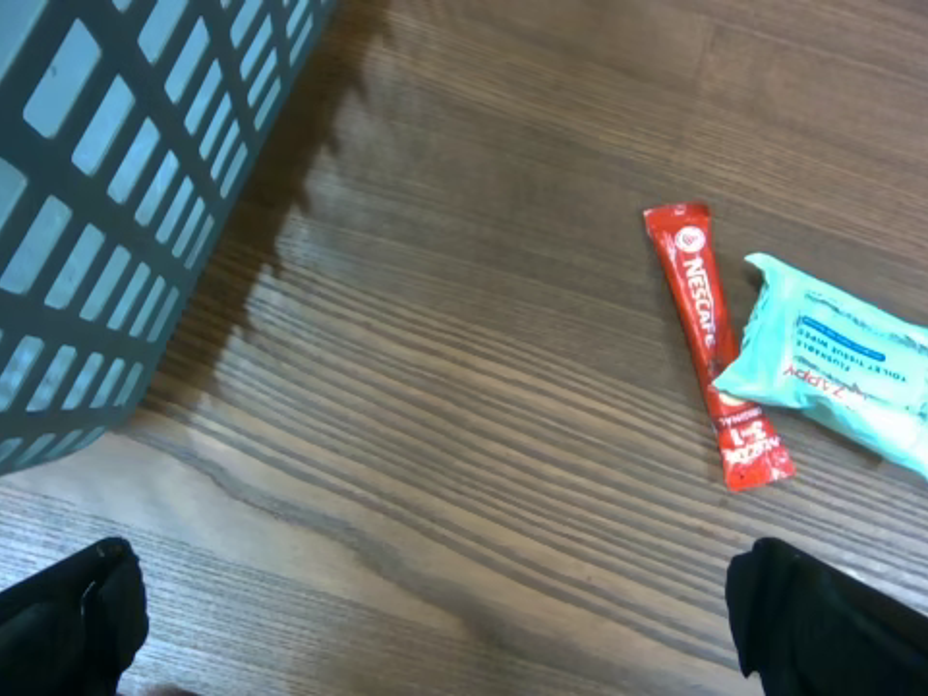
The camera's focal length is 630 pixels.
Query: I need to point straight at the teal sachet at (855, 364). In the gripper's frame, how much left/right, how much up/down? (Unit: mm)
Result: The gripper should go 201 mm to the right and 69 mm down.
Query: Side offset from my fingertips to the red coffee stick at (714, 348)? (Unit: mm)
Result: Should be 139 mm to the right.
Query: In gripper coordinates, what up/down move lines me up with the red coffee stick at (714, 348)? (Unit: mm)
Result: You'd move 71 mm down.
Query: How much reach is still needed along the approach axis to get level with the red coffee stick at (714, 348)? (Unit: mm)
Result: Around 222 mm to go.
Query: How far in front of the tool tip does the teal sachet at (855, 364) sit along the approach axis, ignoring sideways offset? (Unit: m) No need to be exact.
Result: It's 0.20 m.
